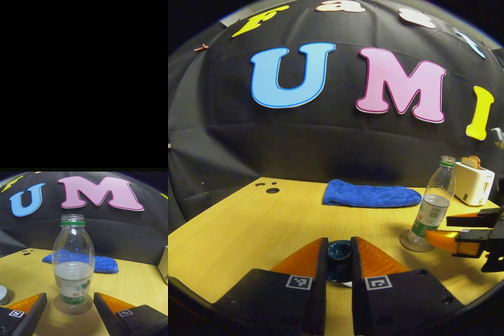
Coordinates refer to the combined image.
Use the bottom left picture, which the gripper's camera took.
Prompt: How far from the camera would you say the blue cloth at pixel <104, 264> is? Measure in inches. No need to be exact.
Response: about 14 in

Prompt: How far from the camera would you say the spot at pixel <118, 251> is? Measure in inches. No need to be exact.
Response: about 19 in

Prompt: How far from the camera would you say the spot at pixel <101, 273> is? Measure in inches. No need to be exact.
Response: about 13 in

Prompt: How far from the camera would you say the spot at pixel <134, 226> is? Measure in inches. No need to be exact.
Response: about 15 in

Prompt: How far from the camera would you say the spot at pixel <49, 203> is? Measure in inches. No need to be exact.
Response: about 16 in

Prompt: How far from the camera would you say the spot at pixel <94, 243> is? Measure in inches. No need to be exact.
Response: about 20 in

